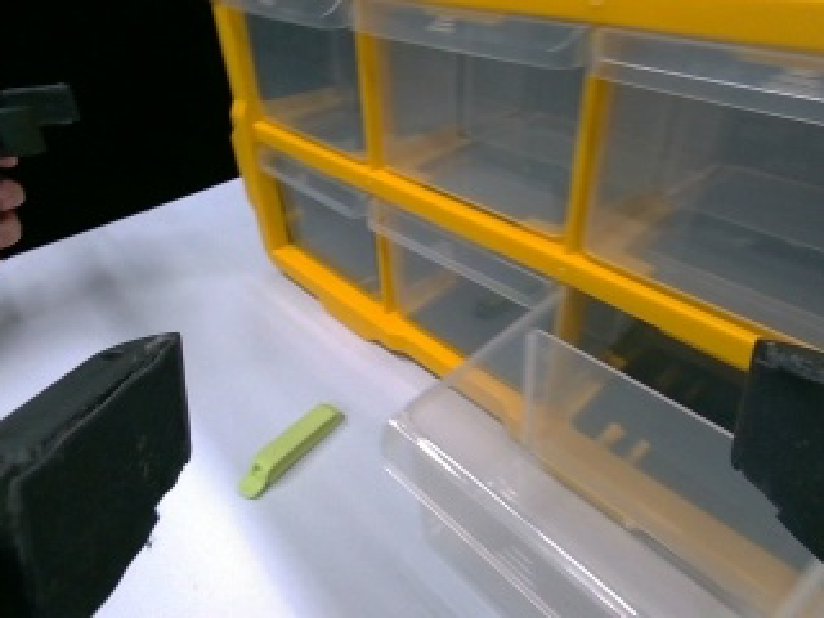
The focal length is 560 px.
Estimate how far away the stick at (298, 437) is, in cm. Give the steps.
Physical size ≈ 6.5 cm
Opposite edges: (239, 491), (333, 407)
Size in pixels = sqrt((333 - 239)^2 + (491 - 407)^2) = 126 px
Distance from the camera = focal length * physical size / size in pixels = 560 * 6.5 / 126 = 28.9 cm
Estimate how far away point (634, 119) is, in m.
0.178
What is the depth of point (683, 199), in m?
0.178
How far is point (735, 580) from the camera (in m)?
0.205
